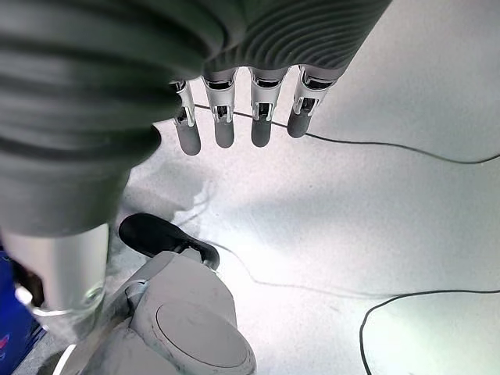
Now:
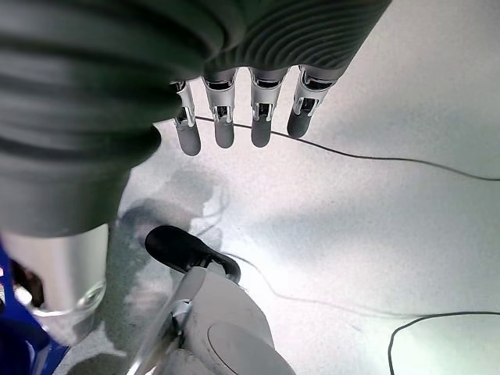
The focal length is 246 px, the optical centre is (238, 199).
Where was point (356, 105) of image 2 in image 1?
[334, 89]
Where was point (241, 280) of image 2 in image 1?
[219, 267]
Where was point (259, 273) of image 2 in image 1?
[238, 259]
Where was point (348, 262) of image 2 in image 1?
[326, 245]
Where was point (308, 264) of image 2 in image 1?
[287, 248]
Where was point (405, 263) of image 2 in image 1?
[381, 245]
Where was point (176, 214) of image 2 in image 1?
[151, 201]
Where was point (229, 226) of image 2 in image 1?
[208, 212]
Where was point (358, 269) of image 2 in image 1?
[336, 251]
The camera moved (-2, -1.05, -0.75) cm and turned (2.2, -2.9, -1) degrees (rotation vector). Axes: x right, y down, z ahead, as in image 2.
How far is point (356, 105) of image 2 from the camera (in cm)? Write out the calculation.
Match in image 1: (334, 89)
Lens distortion: small
Without the rotation = (334, 89) rotated by (-2.2, 2.9, 1) degrees = (349, 100)
Parallax in x = 349 − 356 = -7 px, too small to triangulate
Estimated depth ≈ 58.9 cm
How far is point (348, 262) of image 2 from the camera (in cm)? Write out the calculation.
Match in image 1: (326, 245)
Lens distortion: small
Without the rotation = (326, 245) rotated by (-2.2, 2.9, 1) degrees = (340, 258)
Parallax in x = 340 − 348 = -8 px, too small to triangulate
Estimated depth ≈ 54.4 cm
